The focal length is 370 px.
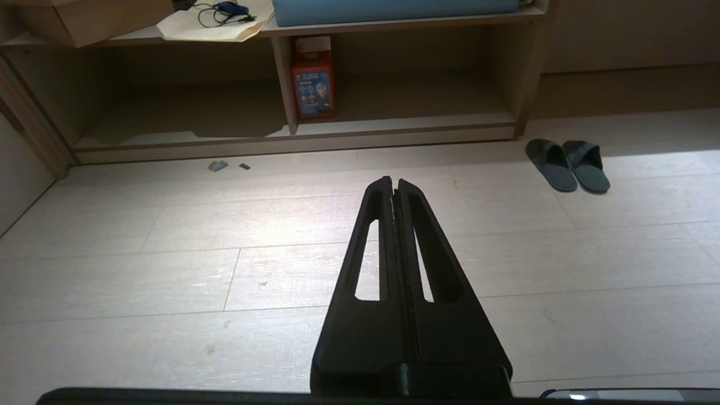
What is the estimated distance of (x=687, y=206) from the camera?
3.410ft

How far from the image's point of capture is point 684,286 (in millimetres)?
851

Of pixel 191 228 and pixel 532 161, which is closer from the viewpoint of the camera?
pixel 191 228

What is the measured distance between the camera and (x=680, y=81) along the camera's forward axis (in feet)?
5.201

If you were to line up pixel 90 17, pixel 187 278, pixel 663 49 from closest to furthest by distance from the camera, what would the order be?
pixel 187 278, pixel 90 17, pixel 663 49

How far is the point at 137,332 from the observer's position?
82.4 cm

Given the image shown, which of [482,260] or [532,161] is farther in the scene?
[532,161]

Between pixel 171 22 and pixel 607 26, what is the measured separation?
5.615ft

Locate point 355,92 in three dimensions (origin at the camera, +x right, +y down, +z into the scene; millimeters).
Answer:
(-23, -462, 1487)

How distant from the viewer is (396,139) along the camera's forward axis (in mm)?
1303

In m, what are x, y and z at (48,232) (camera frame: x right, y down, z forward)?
(-0.933, 0.077, 1.078)

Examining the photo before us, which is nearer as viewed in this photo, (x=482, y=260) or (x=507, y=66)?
(x=482, y=260)

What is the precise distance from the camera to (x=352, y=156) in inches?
50.84

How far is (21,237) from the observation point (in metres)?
1.067

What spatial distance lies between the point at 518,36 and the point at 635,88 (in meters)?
0.749

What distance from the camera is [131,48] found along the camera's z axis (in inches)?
59.98

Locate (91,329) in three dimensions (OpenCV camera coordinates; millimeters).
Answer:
(-622, 285, 835)

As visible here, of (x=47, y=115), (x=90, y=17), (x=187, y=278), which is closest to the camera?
(x=187, y=278)

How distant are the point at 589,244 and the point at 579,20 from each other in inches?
44.28

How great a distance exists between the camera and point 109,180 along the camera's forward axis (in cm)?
125.0

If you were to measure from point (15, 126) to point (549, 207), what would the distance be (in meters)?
1.634

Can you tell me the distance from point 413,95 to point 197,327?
110.9cm

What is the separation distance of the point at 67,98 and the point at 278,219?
923mm
